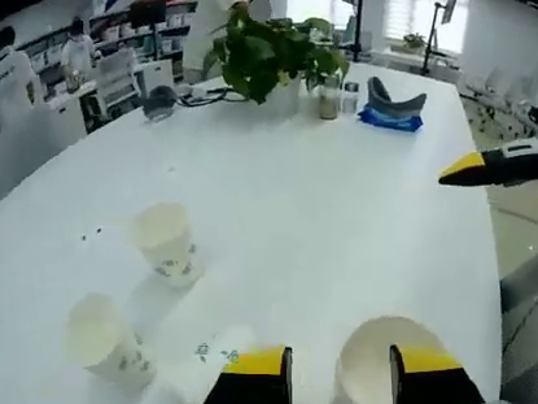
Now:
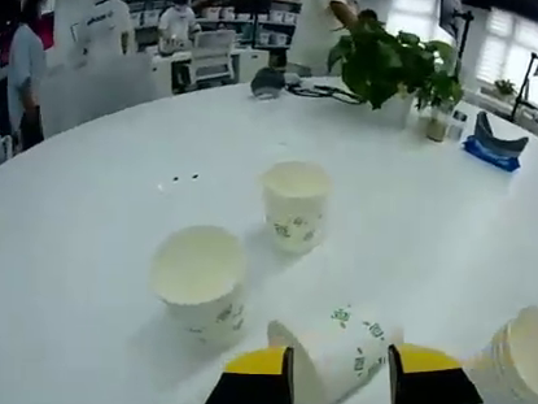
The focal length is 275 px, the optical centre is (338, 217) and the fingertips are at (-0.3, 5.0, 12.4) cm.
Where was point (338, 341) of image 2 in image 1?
[199, 374]
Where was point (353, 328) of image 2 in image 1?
[212, 360]
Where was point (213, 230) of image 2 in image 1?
[97, 295]
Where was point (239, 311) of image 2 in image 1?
[136, 357]
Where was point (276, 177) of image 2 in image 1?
[141, 228]
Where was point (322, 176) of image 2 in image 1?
[181, 214]
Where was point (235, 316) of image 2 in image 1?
[135, 362]
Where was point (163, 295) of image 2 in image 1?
[76, 360]
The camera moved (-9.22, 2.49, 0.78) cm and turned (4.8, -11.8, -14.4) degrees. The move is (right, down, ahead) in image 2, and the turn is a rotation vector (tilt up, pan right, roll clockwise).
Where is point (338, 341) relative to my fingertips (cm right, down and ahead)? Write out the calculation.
Match in image 1: (199, 374)
Lens distortion: too large to triangulate
Depth by eye ~ 16.0 cm
Right of the camera ~ 0.0 cm
Down from the camera ~ 7.8 cm
Offset = (right, down, depth) - fingertips = (0.0, 7.8, 16.0) - (-0.3, 5.0, 12.4) = (0.3, 2.8, 3.6) cm
Would the fingertips close on that exact spot? no
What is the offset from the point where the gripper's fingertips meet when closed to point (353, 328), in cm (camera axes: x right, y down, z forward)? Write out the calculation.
Match in image 1: (212, 360)
Lens distortion: too large to triangulate
Depth by eye ~ 17.1 cm
Right of the camera ~ 1.0 cm
Down from the camera ~ 7.3 cm
Offset = (right, down, depth) - fingertips = (1.0, 7.3, 17.1) - (-0.3, 5.0, 12.4) = (1.3, 2.3, 4.7) cm
Would the fingertips close on that exact spot? no
